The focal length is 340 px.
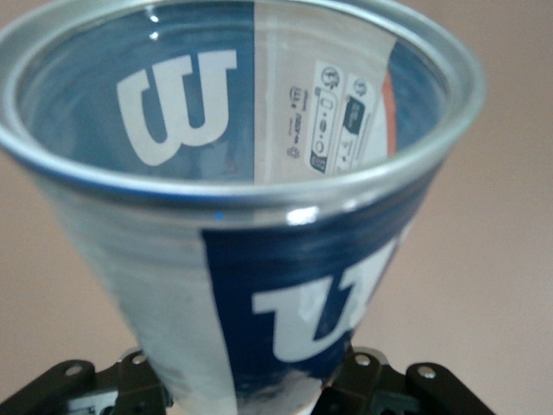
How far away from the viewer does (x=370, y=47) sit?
143mm

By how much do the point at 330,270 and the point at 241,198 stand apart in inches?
1.34

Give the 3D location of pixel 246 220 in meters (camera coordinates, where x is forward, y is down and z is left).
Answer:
(0.092, 0.003, 0.009)

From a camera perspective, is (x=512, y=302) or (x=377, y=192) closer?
(x=377, y=192)

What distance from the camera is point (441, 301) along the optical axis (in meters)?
0.332

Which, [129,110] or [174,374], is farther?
[129,110]

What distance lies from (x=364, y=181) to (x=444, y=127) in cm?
4.7

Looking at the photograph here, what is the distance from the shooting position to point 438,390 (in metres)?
0.096

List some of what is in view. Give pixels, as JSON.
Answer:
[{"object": "open ball can", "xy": [251, 199]}]

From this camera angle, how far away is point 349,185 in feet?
0.411

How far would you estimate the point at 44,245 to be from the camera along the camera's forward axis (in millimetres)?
253

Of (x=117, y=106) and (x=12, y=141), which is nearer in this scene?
(x=12, y=141)

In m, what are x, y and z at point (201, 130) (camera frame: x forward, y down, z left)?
(0.154, -0.037, 0.036)

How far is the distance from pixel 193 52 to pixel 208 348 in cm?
11.8

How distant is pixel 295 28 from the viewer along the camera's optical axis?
0.144 meters

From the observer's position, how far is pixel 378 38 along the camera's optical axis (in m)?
0.142

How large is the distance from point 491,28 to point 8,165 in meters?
0.362

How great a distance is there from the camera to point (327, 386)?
92 mm
